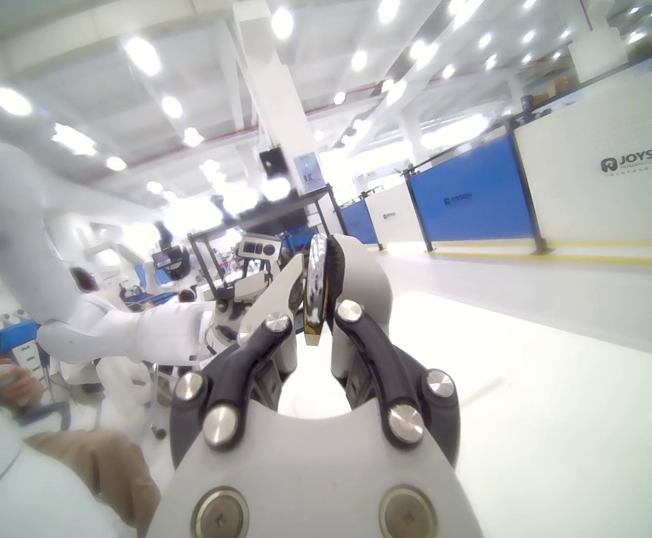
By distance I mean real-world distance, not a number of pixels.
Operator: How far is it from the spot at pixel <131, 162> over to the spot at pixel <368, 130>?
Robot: It's about 461.4 centimetres.
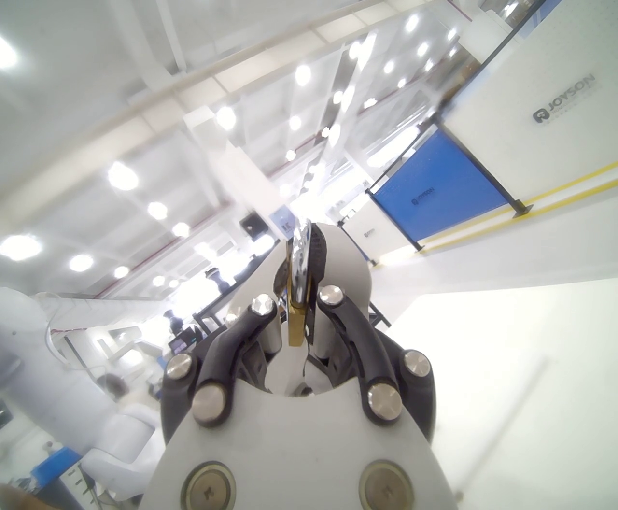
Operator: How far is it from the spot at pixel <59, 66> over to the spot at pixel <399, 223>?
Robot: It's about 390.9 centimetres.
